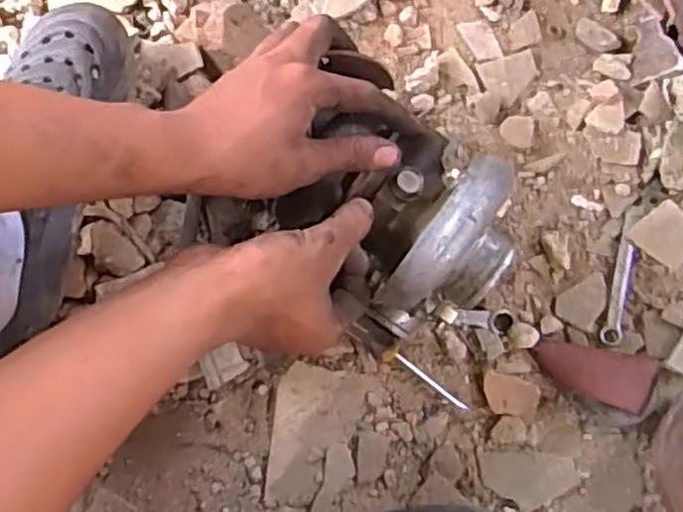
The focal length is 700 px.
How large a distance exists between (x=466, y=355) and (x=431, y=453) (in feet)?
0.257

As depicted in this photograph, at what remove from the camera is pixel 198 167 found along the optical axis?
365 millimetres

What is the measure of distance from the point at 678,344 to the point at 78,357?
42.5 cm

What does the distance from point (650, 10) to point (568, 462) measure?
1.258 feet

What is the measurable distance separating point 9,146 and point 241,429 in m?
0.290

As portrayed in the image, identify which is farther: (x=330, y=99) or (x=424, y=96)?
(x=424, y=96)

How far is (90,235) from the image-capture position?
1.738ft

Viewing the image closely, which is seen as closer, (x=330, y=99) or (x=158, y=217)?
(x=330, y=99)

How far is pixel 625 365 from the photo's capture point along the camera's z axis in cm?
52.1

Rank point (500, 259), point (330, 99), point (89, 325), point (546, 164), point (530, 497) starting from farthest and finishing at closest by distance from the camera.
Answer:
point (546, 164), point (530, 497), point (500, 259), point (330, 99), point (89, 325)

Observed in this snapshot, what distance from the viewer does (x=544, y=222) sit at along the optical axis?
571 mm

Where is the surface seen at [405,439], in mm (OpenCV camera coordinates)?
(48, 136, 522)

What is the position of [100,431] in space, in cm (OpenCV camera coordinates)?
(-10.8, 7.9, 31.5)

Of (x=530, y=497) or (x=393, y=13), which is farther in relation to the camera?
(x=393, y=13)

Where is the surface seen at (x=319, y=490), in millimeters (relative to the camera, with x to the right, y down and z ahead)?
(-17, 175, 523)

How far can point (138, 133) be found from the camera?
1.148 ft

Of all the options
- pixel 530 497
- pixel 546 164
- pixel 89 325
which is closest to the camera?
pixel 89 325

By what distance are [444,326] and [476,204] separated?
0.139 m

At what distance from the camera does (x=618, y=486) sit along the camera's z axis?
515 millimetres

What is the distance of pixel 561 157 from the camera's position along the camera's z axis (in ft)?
1.890

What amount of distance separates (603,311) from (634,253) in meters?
0.056

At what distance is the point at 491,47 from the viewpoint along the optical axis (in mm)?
590

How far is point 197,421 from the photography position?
20.86 inches
